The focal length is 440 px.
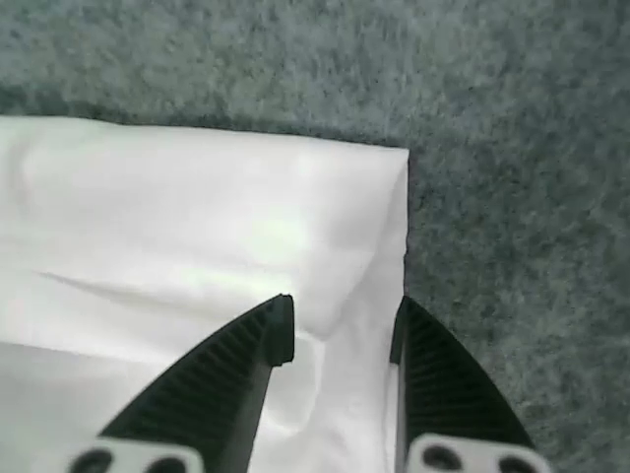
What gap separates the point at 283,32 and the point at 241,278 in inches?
2.88

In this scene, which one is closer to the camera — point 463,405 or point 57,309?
point 463,405

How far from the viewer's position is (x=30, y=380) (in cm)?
15.0

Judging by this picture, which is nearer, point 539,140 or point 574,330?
point 539,140

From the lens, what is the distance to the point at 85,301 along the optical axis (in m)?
0.14

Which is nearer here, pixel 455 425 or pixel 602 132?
pixel 455 425

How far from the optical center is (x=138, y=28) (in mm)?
125

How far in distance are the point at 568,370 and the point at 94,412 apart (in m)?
0.17

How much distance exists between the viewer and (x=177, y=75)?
0.13m

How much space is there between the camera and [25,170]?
127mm

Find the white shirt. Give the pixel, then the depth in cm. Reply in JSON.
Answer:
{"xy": [196, 217], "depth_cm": 13.3}

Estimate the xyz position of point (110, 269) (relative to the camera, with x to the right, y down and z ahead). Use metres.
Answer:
(-0.067, 0.010, 0.139)

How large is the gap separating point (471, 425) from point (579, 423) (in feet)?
0.39

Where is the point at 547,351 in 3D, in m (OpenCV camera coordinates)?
(0.080, 0.041, 0.159)

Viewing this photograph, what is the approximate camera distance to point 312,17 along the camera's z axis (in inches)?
4.88

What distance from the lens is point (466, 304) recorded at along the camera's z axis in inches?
6.04

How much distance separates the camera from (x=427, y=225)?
0.14m
